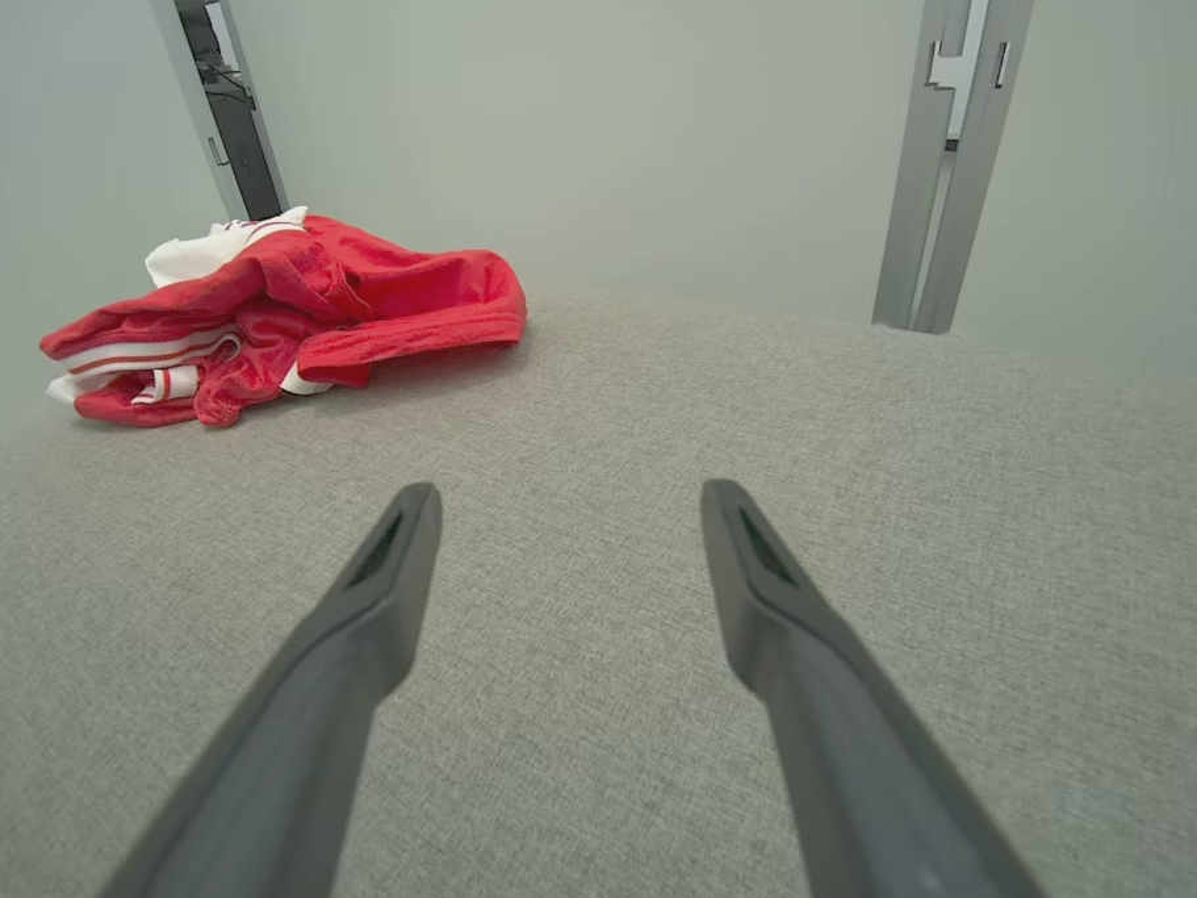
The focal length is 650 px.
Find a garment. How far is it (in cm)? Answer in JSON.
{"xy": [292, 301], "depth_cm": 36.6}
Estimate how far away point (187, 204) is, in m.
0.869
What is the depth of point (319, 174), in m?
1.070
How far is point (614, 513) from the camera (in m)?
0.274
